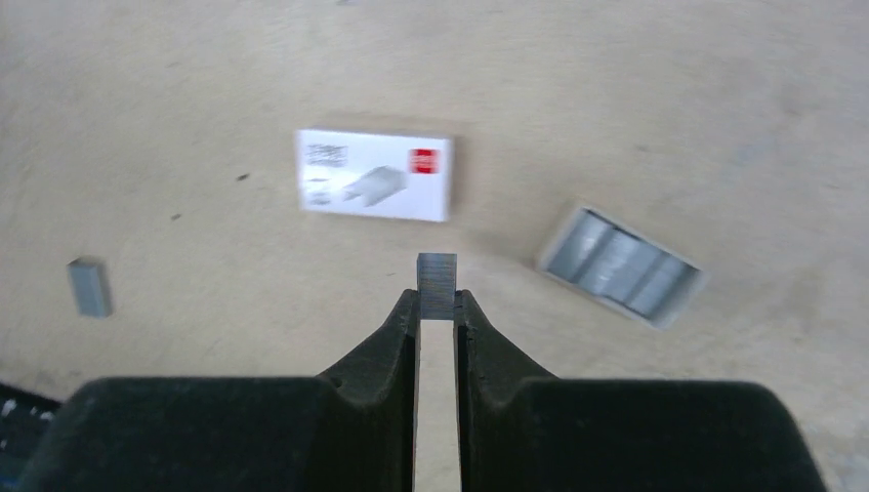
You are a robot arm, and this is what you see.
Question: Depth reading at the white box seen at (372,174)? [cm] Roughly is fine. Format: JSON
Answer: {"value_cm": 16}

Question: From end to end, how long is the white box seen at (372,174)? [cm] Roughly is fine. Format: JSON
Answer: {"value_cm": 6}

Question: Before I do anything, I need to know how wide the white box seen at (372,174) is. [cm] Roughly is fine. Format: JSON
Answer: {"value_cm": 3}

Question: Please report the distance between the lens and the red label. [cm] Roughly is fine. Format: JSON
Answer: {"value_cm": 16}

